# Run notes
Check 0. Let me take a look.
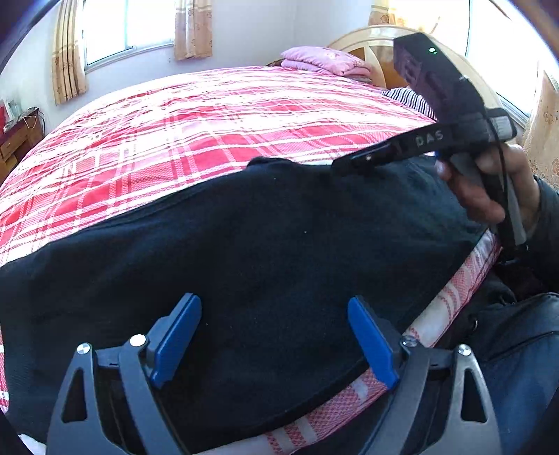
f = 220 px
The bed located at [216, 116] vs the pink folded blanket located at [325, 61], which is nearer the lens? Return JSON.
{"estimate": "bed"}

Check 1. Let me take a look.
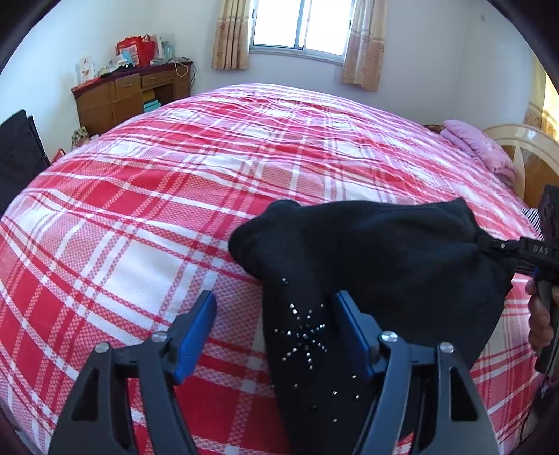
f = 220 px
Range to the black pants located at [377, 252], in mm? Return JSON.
{"estimate_mm": 120}

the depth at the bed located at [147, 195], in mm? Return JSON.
{"estimate_mm": 171}

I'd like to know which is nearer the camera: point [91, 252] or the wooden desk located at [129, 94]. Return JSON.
{"estimate": "point [91, 252]"}

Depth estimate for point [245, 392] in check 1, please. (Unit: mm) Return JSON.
{"estimate_mm": 89}

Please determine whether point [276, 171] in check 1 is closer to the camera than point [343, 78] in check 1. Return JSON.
{"estimate": true}

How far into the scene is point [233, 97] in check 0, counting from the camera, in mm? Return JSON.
{"estimate_mm": 402}

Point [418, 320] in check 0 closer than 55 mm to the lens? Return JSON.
{"estimate": false}

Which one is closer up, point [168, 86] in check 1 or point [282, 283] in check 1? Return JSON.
{"estimate": "point [282, 283] in check 1"}

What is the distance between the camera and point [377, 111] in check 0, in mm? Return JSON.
{"estimate_mm": 461}

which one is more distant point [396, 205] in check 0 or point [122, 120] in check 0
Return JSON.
{"estimate": "point [122, 120] in check 0"}

